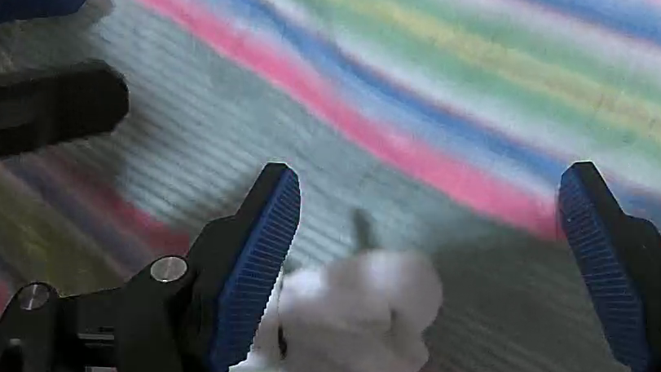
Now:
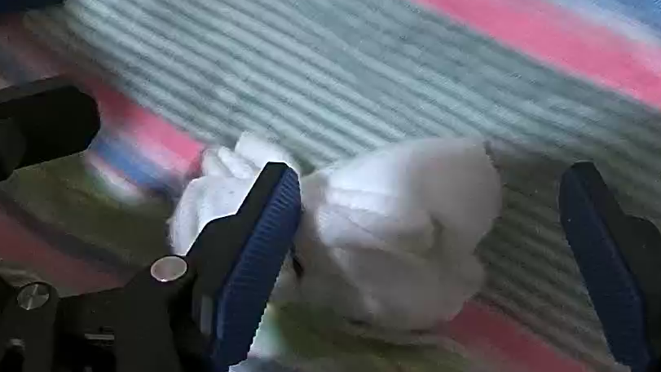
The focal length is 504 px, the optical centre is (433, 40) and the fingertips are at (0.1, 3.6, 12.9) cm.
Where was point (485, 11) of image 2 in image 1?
[425, 164]
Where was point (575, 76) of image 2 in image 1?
[493, 217]
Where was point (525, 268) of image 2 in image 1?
[457, 351]
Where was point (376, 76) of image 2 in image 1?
[340, 202]
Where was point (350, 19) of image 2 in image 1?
[319, 156]
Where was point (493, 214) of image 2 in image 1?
[436, 308]
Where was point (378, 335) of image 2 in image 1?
out of view
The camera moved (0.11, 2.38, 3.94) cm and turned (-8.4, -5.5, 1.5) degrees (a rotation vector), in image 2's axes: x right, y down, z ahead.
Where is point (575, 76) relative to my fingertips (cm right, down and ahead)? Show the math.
Match in image 1: (493, 217)
Lens distortion: too large to triangulate
Depth ≈ 11.0 cm
Right of the camera = (x - centre x) × depth / focal length = (575 - 433) × 11.0 / 504 = 3.1 cm
Down from the camera = (y - centre y) × depth / focal length = (76 - 40) × 11.0 / 504 = 0.8 cm
Offset = (right, down, depth) - fingertips = (3.1, 0.8, 11.0) - (0.1, 3.6, 12.9) = (3.0, -2.8, -1.9) cm
Between the fingers? no
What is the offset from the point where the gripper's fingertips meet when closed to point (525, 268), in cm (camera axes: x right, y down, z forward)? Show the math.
Match in image 1: (457, 351)
Lens distortion: too large to triangulate
Depth ≈ 10.9 cm
Right of the camera ≈ 2.2 cm
Down from the camera ≈ 5.4 cm
Offset = (right, down, depth) - fingertips = (2.2, 5.4, 10.9) - (0.1, 3.6, 12.9) = (2.1, 1.8, -2.0) cm
Between the fingers? maybe
